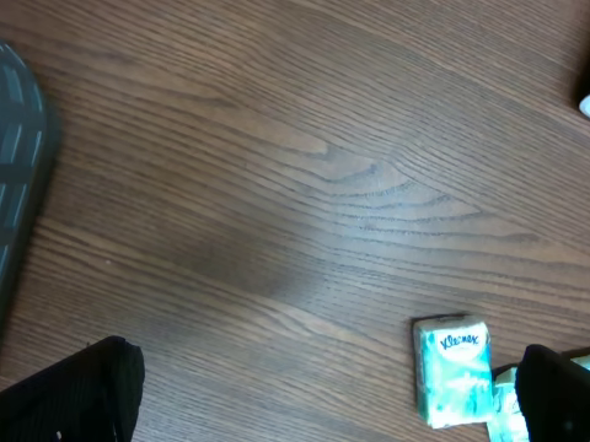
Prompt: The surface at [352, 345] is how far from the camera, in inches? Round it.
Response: 12 inches

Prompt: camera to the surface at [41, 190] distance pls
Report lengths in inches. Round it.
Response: 11 inches

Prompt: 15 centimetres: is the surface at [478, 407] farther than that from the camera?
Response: yes

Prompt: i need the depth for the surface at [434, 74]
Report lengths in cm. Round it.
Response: 30 centimetres

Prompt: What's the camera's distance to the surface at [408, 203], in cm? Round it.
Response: 30 centimetres

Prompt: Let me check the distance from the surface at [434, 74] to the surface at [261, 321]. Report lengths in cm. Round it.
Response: 23 centimetres

